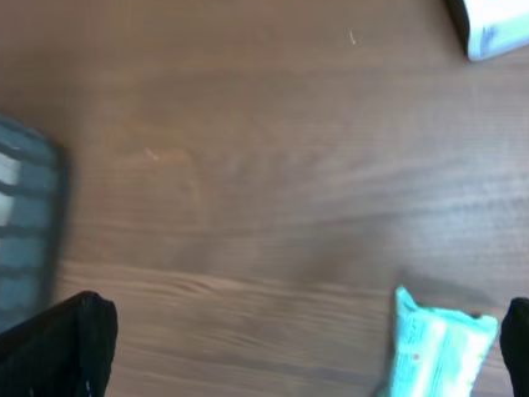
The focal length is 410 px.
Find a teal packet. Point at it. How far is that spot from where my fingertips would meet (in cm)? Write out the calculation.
Where the fingertips would meet: at (300, 317), depth: about 9.5 cm
Teal packet: at (443, 338), depth: about 31.2 cm
Ahead = object depth - fingertip depth = 31.2 - 9.5 = 21.7 cm
Right of the fingertips: about 10.8 cm
Down from the fingertips: about 9.4 cm
Total distance = sqrt(ahead^2 + right^2 + down^2) = sqrt(21.7^2 + 10.8^2 + 9.4^2) = 26.0 cm
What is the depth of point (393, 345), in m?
0.347
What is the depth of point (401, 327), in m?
0.321
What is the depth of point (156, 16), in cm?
46.1
